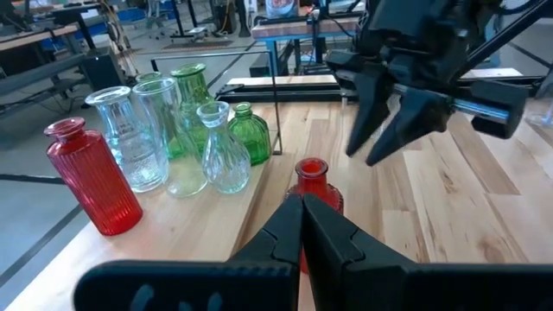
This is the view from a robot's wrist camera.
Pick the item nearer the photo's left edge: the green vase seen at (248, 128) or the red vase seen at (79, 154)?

the red vase

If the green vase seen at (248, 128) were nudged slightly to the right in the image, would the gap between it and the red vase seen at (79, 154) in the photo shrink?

no

